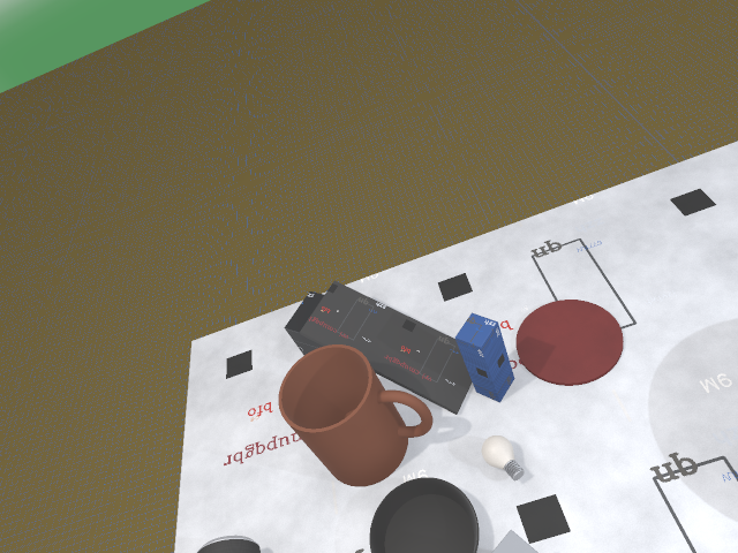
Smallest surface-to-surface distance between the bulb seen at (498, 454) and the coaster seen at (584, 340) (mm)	72 mm
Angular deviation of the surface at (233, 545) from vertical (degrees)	53°
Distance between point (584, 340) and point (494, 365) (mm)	103 mm
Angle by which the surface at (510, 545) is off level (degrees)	0°
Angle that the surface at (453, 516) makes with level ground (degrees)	0°
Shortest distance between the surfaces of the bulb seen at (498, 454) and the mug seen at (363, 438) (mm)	45 mm
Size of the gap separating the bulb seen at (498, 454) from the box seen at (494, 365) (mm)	40 mm
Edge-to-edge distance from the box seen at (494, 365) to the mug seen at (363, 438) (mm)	55 mm
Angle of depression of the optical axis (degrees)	43°
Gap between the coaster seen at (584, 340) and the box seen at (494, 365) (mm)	15 mm
